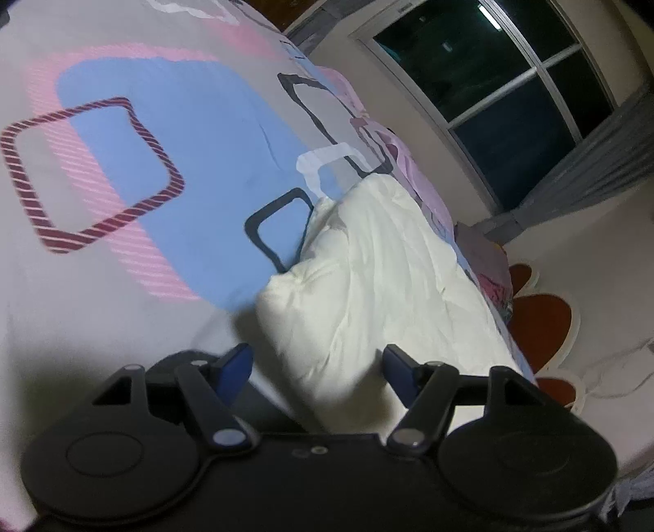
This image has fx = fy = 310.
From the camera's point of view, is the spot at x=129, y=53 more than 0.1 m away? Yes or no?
yes
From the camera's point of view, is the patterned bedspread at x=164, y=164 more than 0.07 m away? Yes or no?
yes
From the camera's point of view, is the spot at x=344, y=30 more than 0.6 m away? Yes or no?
yes
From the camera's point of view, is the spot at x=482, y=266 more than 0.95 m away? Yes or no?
yes
